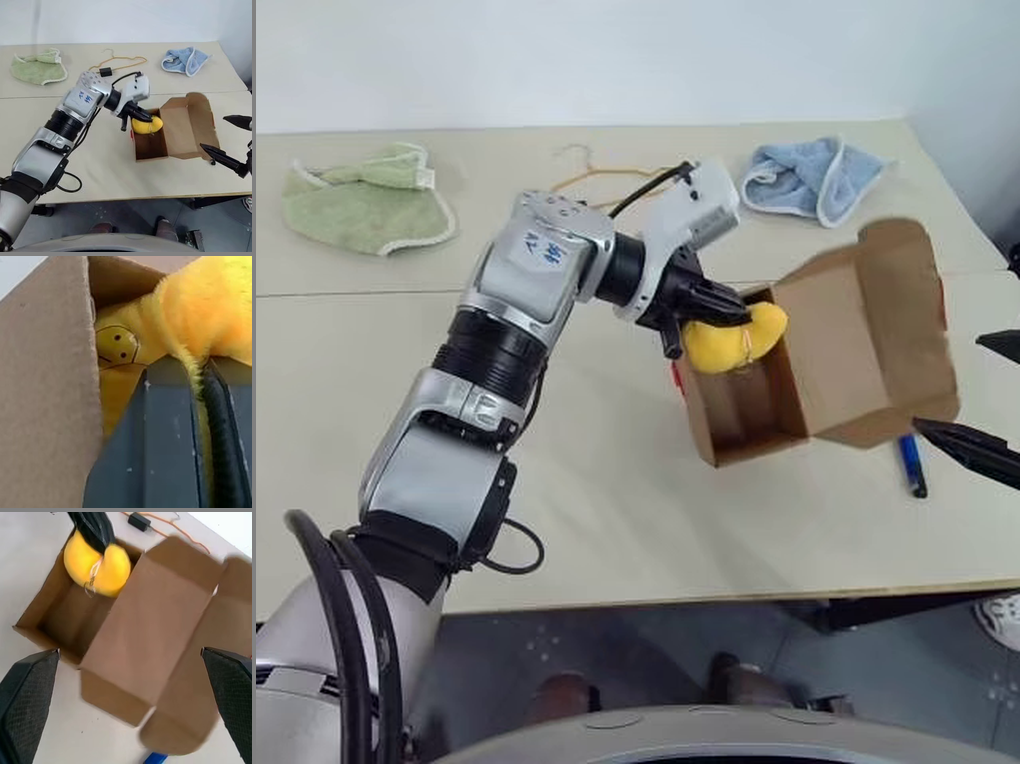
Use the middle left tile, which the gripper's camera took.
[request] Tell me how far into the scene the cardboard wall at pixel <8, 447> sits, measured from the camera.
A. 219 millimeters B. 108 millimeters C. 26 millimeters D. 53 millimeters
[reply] B.
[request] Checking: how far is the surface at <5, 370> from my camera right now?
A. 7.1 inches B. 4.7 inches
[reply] B.
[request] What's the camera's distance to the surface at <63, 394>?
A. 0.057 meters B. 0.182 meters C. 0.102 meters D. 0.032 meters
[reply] C.
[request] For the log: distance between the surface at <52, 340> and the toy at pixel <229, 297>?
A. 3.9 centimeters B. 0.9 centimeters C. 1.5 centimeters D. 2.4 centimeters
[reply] A.
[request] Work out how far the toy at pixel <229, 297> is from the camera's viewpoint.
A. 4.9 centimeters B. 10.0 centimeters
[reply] B.
